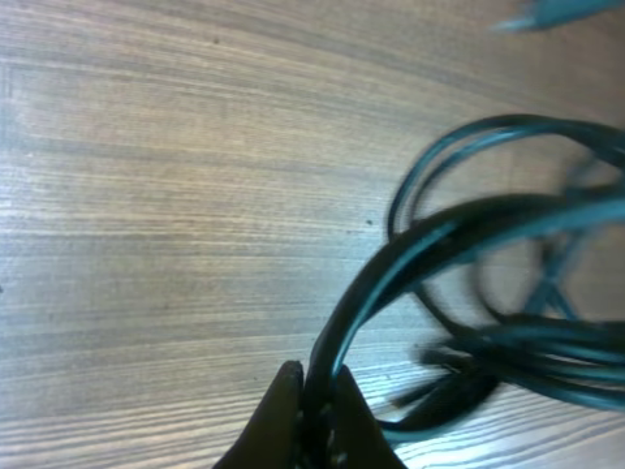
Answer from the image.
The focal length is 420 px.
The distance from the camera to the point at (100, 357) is 29 centimeters.
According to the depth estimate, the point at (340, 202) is 36 centimeters from the camera.
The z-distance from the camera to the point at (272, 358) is 35 centimeters.
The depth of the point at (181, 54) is 30 centimeters.
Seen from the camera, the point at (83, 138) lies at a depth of 28 centimeters.
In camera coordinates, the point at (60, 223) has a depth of 28 centimeters.
